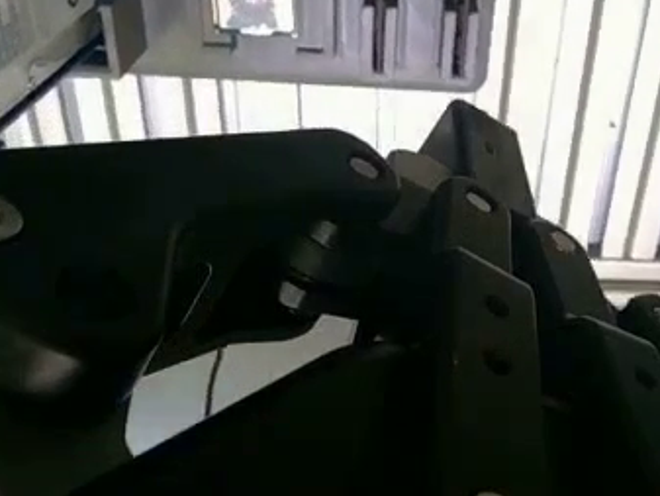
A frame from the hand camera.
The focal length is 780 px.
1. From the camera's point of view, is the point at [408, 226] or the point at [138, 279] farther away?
the point at [408, 226]
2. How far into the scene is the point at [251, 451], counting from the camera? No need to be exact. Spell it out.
seven centimetres
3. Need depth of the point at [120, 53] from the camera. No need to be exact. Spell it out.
thirty-four centimetres
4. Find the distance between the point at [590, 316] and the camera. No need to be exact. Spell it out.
eleven centimetres
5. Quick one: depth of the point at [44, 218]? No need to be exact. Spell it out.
eight centimetres
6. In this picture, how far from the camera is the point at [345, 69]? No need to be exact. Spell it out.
thirty-six centimetres
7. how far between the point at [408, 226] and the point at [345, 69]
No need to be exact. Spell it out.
twenty-six centimetres
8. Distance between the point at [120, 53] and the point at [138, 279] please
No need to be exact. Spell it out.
twenty-eight centimetres
